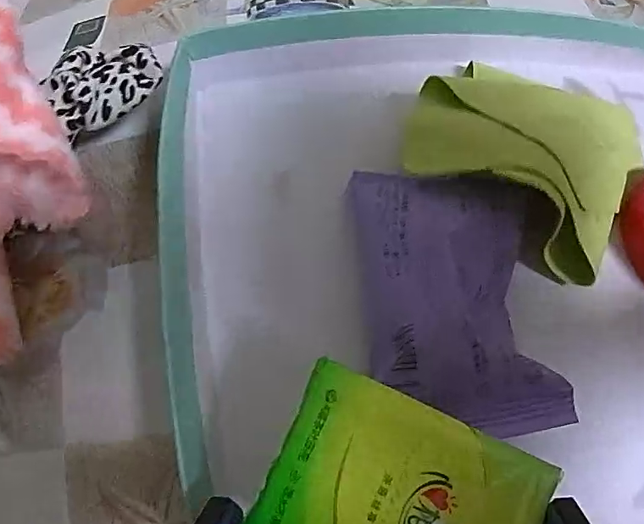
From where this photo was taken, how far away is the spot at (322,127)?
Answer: 19.9 cm
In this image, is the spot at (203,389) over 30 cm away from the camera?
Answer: no
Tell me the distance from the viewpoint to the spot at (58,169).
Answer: 14.9 cm
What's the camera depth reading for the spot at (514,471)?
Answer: 10.0 cm
